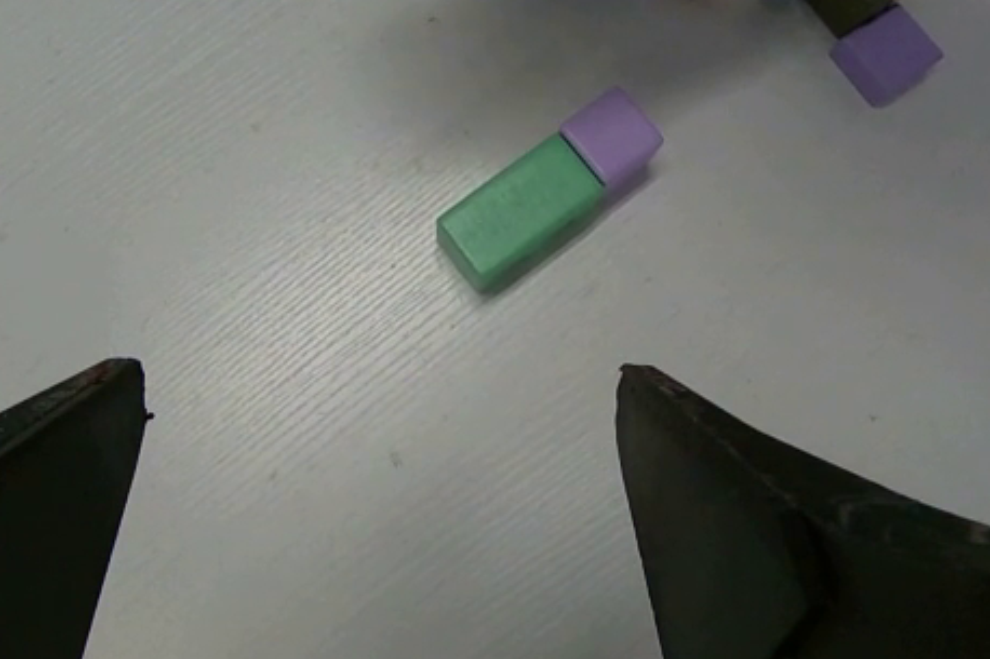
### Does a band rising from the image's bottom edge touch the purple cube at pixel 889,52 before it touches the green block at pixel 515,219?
no

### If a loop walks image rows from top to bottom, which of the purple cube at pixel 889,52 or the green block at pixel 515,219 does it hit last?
the green block

